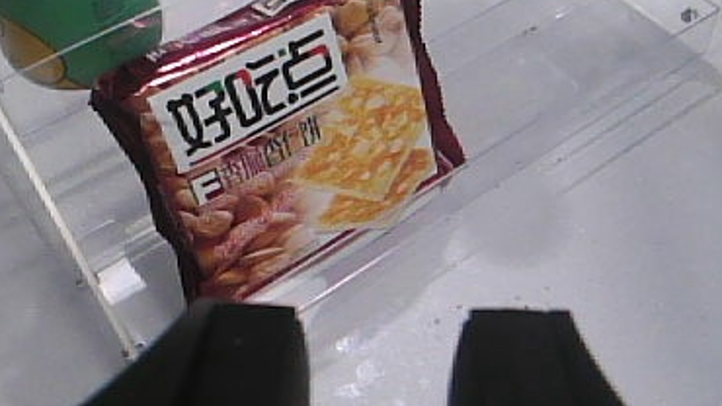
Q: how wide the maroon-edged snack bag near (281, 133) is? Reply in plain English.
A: The width across the maroon-edged snack bag near (281, 133) works out to 136 mm.
